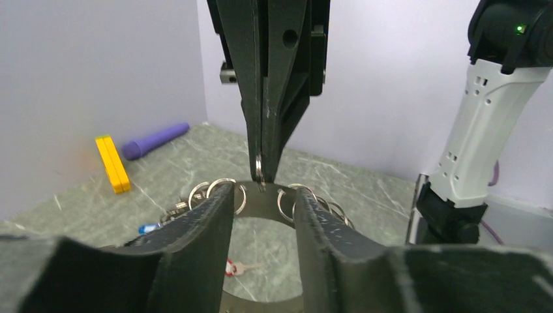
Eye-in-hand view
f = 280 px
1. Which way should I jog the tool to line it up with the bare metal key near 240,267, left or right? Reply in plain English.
Relative to the gripper, the bare metal key near 240,267 is on the left.
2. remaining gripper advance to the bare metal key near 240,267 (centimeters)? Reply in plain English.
Along the tool axis, the bare metal key near 240,267 sits beyond the tool tip by 7.4 cm.
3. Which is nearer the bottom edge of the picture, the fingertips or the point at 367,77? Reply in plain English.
The fingertips are nearer the bottom of the picture than the point at 367,77.
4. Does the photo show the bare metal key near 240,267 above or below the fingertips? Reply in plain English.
The bare metal key near 240,267 appears below the fingertips in the photo.
